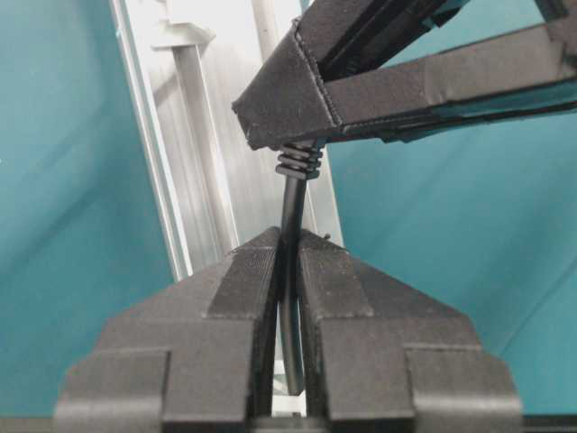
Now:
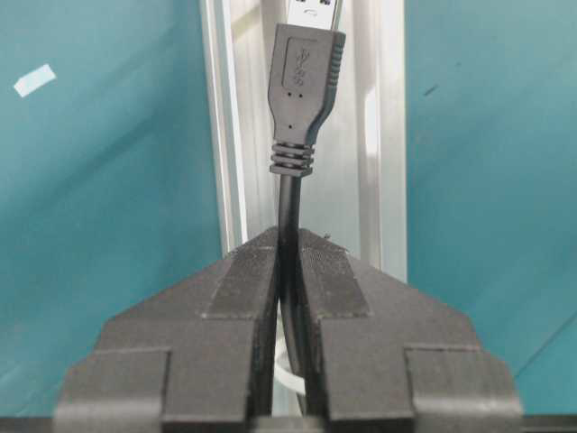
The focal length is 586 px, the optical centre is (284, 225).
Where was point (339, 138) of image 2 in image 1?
[267, 178]
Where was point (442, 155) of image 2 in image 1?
[369, 181]
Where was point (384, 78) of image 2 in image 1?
hidden
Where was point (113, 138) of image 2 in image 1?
[62, 207]
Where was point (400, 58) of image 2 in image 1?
hidden
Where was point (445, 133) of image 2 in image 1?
[369, 161]
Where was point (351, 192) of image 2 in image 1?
hidden
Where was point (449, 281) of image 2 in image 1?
hidden
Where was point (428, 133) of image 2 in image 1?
[353, 163]
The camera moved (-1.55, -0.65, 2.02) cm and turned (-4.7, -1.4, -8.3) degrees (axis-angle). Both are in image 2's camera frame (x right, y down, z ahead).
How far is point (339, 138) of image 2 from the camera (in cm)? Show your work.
In image 1: (267, 178)
Lens distortion: small
With the camera's turn undone = (267, 178) rotated by (4.7, 1.4, 8.3) degrees = (292, 128)
Shift in x = 292 - 339 = -47 px
Pixels from centre = 292 - 284 = 8 px
Depth = (focal length · move right - pixels from centre · move ahead) / shift = (586 · (-1.55) - 8 · 2.02) / (-47) = (-908.3 - 16.16) / (-47) = -924.46 / (-47) = 19.7 cm
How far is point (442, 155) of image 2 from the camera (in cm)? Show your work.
In image 1: (369, 181)
Lens distortion: small
With the camera's turn undone = (369, 181) rotated by (4.7, 1.4, 8.3) degrees = (393, 146)
Shift in x = 393 - 442 = -49 px
Pixels from centre = 393 - 284 = 109 px
Depth = (focal length · move right - pixels from centre · move ahead) / shift = (586 · (-1.55) - 109 · 2.02) / (-49) = (-908.3 - 220.18) / (-49) = -1128.48 / (-49) = 23.0 cm
